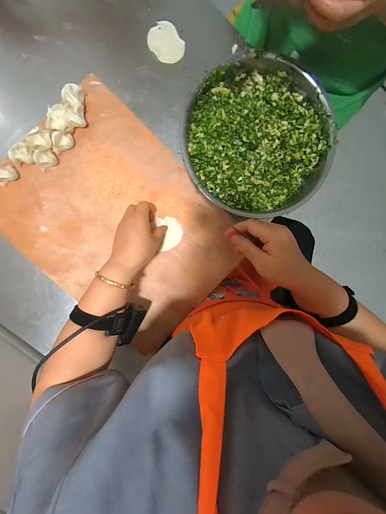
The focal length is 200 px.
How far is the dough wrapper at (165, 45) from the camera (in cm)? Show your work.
Edge pixels: (156, 22), (180, 59)
Real size ≈ 9.3 cm
Apparent size = √((180 - 156)² + (59 - 22)²) = 44 px
Depth = focal length × real size / apparent size = 200 × 9.3 / 44 = 42.3 cm
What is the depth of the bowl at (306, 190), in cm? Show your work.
Edge pixels: (252, 52), (252, 218)
Real size ≈ 33.0 cm
Apparent size = 218 - 52 = 166 px
Depth = focal length × real size / apparent size = 200 × 33.0 / 166 = 39.8 cm
